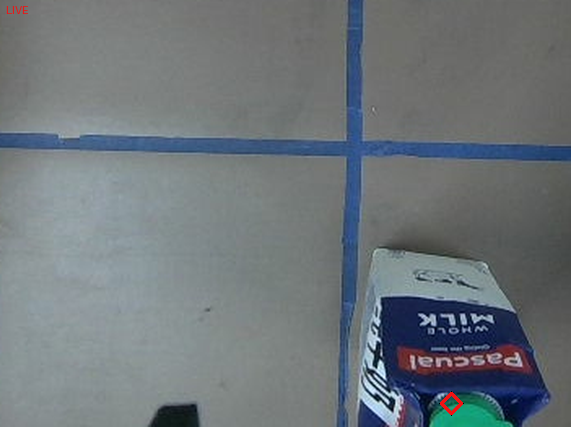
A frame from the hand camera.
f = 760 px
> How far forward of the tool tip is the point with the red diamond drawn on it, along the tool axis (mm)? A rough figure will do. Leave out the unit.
141
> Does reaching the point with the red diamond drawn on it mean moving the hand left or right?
right
